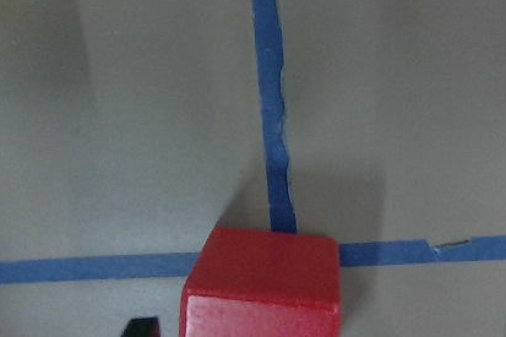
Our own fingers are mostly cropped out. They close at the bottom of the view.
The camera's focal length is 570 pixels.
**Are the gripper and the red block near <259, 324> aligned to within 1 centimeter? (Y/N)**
N

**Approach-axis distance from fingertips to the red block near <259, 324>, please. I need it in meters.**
About 0.014 meters, forward only.

